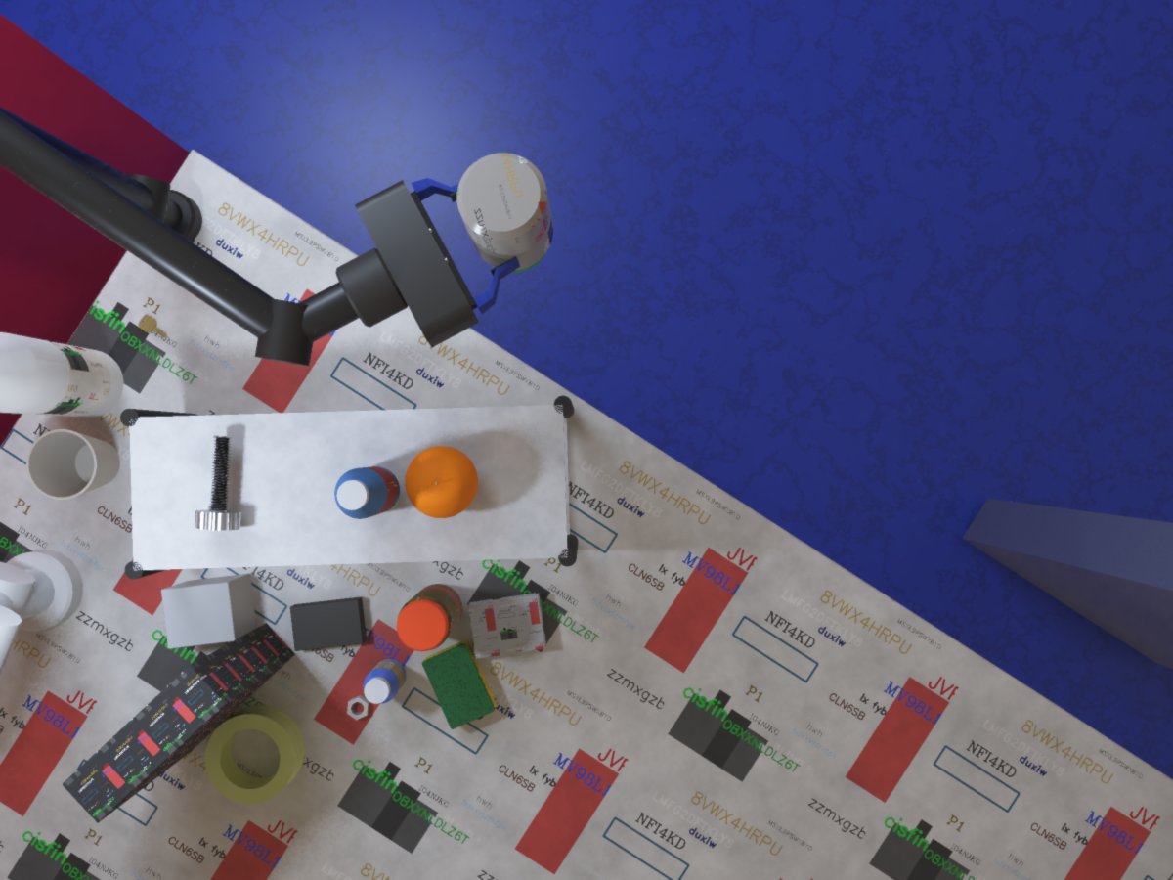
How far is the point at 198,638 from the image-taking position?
1391mm

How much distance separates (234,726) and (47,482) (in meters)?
0.381

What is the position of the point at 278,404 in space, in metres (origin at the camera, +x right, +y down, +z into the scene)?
(-0.403, -0.047, 1.485)

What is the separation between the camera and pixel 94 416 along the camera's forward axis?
147.6cm

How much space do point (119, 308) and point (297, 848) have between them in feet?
2.433

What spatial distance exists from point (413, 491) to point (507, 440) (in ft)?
0.418

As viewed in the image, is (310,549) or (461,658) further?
(461,658)

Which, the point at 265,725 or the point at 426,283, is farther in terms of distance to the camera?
the point at 265,725

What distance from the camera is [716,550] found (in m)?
1.484

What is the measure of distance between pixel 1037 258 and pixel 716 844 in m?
1.460

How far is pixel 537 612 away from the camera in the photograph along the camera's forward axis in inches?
57.36

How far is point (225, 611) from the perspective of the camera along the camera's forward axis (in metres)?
1.391

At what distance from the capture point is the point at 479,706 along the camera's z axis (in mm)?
1451

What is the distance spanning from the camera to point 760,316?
234.3 centimetres

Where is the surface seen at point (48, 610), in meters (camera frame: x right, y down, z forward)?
(-0.686, 0.217, 1.449)

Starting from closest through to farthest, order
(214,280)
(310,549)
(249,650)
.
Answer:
(214,280)
(310,549)
(249,650)

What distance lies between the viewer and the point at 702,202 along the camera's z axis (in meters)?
2.345
